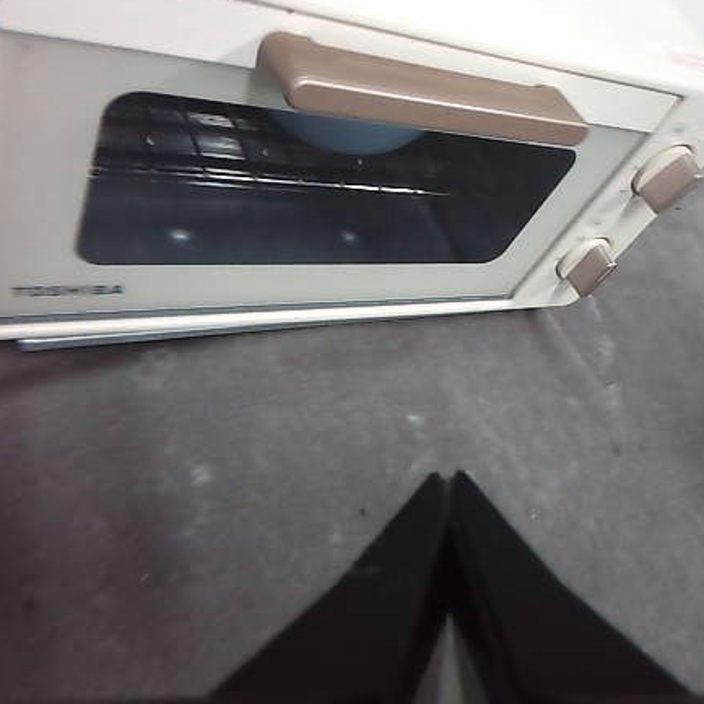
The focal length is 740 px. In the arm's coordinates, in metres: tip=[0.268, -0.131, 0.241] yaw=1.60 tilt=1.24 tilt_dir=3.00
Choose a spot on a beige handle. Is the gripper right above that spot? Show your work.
Beige handle: pixel (420, 91)
Spot straight below the gripper: below the image
Gap right in the image ≈ -0.005 m
Gap up in the image ≈ 0.173 m
Image right, in the arm's axes = (cos(yaw), sin(yaw)) = (cos(1.60), sin(1.60)) = (-0.029, 1.000)
Image up, in the arm's axes = (-sin(yaw), cos(yaw)) = (-1.000, -0.029)
Move = gap right × image right + gap up × image up = -0.005 × (-0.029, 1.000) + 0.173 × (-1.000, -0.029) = (-0.173, -0.010) m
New position = tip + move = (0.268, -0.131) + (-0.173, -0.010) = (0.095, -0.141) m
Length of the move = √((-0.173)² + (-0.010)²) = 0.173 m
Lined up (within 0.02 m)? 0.173 ≥ 0.02, so no
